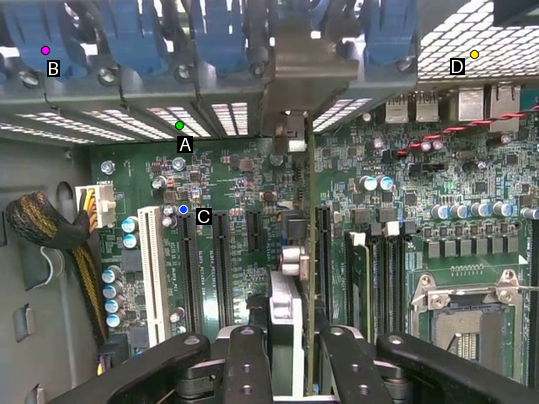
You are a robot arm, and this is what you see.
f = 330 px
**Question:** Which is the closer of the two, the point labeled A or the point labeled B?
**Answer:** The point labeled B

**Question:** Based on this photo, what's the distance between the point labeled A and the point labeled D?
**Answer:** About 12.5 cm

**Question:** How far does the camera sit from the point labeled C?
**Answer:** About 19.9 cm

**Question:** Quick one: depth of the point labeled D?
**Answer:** About 13.2 cm

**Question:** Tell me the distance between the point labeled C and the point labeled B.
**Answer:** About 13.0 cm

